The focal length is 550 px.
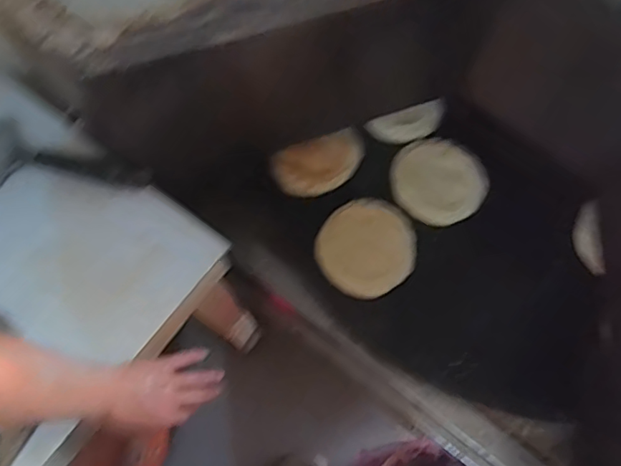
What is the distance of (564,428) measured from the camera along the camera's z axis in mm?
749

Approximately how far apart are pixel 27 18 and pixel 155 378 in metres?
0.384

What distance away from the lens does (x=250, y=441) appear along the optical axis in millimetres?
1322

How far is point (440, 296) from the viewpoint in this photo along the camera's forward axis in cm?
78.4

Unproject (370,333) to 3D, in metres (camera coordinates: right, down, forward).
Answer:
(0.088, 0.145, 0.790)

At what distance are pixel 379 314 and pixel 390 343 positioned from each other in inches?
1.76

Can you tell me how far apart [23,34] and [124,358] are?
0.346 m

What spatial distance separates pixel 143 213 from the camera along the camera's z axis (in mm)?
670

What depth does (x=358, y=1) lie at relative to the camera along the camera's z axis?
53.4 centimetres

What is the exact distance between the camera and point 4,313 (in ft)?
2.100

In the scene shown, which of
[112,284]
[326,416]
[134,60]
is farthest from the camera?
[326,416]

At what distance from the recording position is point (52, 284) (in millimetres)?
645

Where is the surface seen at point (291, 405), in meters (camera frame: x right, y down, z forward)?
(-0.043, 0.402, 1.291)

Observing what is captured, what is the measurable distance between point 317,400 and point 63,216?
782 millimetres

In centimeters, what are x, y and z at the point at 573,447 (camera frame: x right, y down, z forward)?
(36.1, 29.3, 74.2)

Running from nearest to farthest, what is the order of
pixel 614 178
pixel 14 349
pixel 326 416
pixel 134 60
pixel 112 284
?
1. pixel 14 349
2. pixel 134 60
3. pixel 112 284
4. pixel 614 178
5. pixel 326 416

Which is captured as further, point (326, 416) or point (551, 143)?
point (326, 416)

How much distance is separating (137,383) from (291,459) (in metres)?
0.764

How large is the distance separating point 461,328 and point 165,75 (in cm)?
51.4

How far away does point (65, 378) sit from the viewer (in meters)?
0.473

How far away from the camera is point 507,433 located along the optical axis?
2.501 feet

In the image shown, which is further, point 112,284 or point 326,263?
point 326,263
